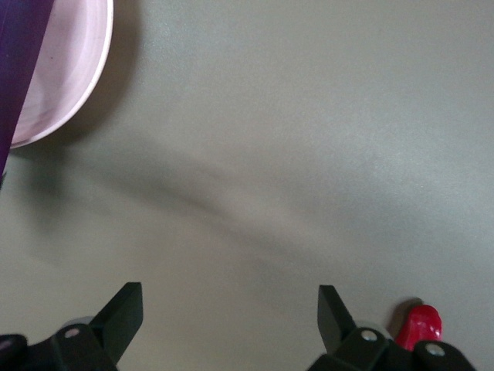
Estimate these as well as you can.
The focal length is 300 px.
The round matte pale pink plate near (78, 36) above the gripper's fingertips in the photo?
yes
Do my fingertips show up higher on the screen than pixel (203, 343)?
yes
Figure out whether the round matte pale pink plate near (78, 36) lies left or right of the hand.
left
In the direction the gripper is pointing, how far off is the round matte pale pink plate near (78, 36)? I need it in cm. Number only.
5.3
